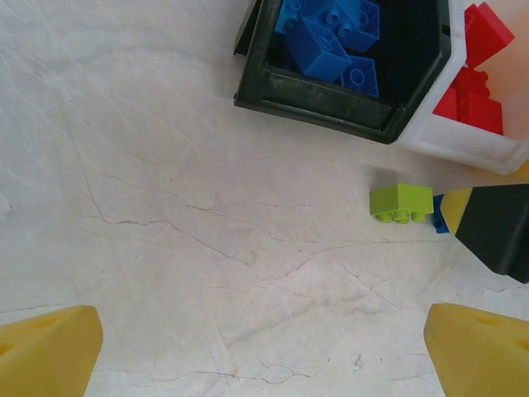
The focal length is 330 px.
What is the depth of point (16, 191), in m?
0.18
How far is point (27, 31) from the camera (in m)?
0.19
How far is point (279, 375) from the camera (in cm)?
20.6
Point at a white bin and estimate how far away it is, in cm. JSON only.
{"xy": [436, 136], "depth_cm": 23.0}
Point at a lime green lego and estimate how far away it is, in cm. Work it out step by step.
Location: (401, 202)
Opposite edges: (371, 205), (432, 202)
Size in pixels = √((432 − 371)² + (205 − 202)²) = 61 px
True size ≈ 4.3 cm
Depth = focal length × true size ÷ size in pixels = 330 × 4.3 ÷ 61 = 23.3 cm
